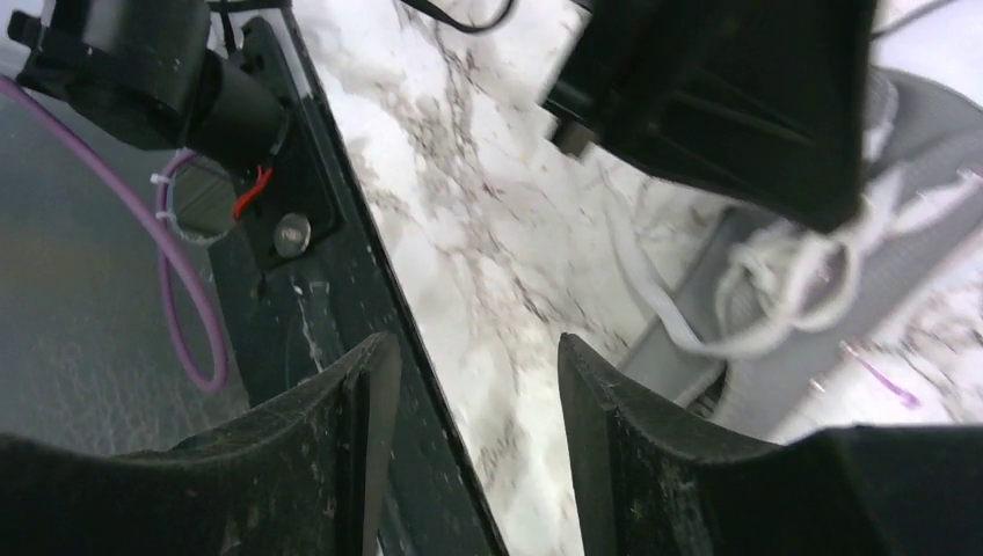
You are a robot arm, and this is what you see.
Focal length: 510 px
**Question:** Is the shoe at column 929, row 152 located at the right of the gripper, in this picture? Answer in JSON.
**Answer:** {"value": true}

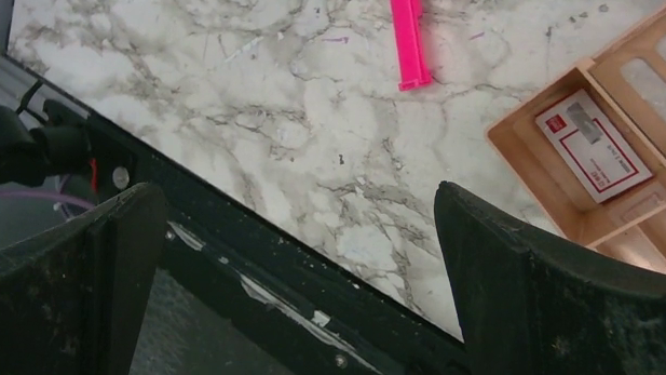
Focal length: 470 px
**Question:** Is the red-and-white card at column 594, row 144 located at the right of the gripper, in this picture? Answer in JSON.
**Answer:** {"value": true}

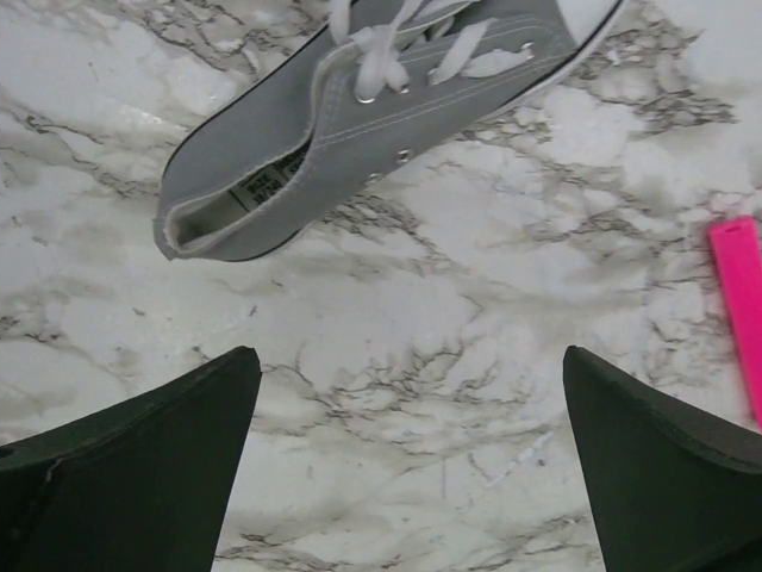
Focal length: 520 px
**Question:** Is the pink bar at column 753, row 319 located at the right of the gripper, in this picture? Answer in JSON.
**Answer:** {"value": true}

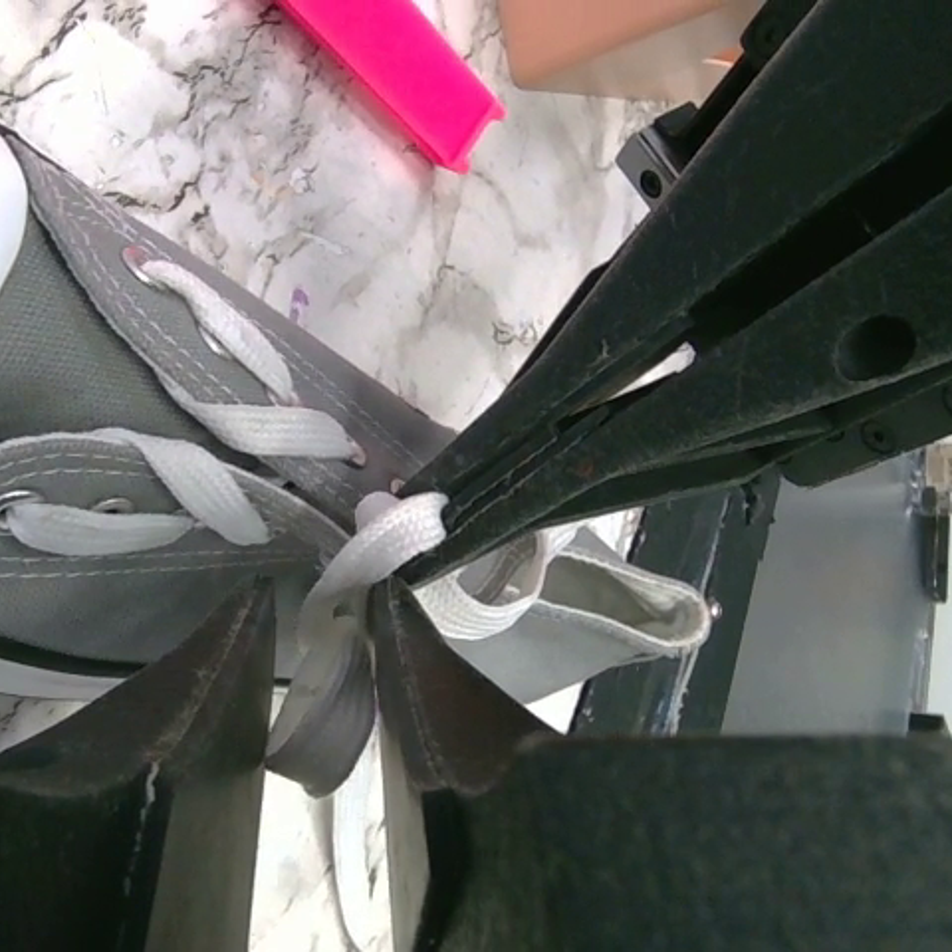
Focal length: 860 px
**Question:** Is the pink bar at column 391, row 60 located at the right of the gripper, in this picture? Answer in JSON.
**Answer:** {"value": true}

